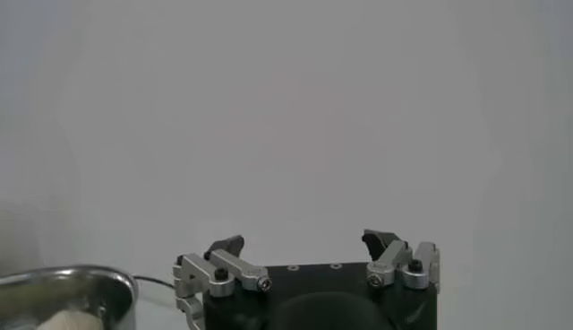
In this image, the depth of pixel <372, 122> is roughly 43 centimetres.
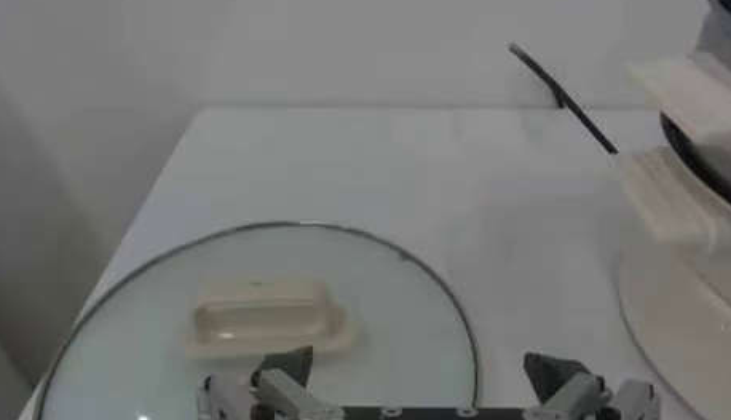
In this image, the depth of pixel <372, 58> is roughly 62 centimetres.
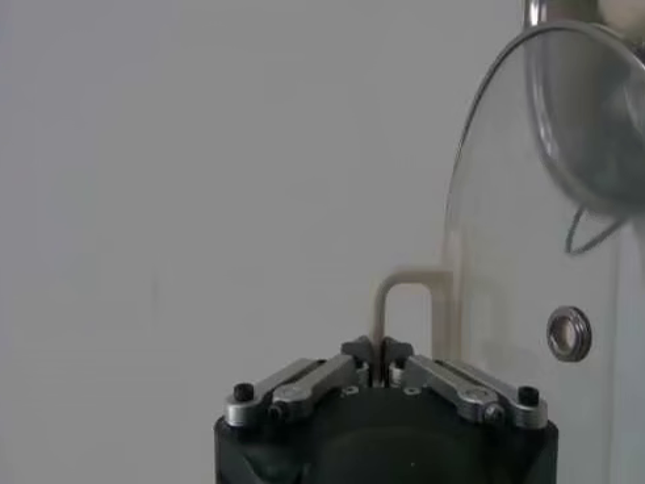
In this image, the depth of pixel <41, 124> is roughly 57 centimetres.
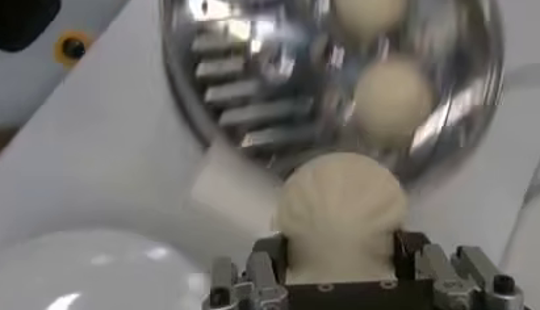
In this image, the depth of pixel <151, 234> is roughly 50 centimetres.
